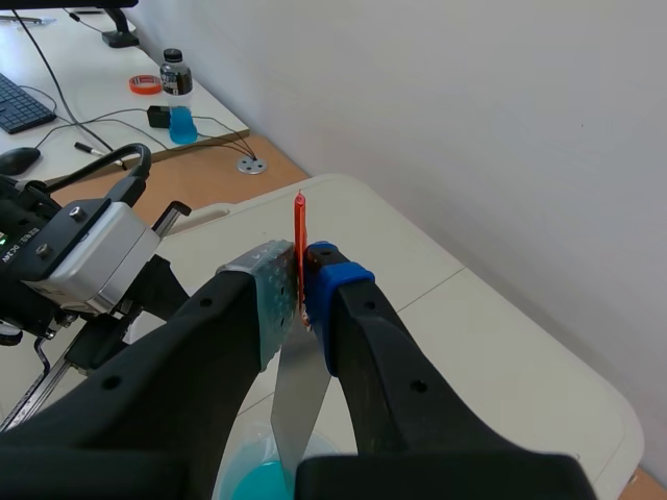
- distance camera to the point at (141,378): 6.5 centimeters
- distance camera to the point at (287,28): 88.7 centimeters
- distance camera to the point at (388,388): 6.5 centimeters
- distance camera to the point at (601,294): 59.1 centimeters
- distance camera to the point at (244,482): 32.9 centimeters
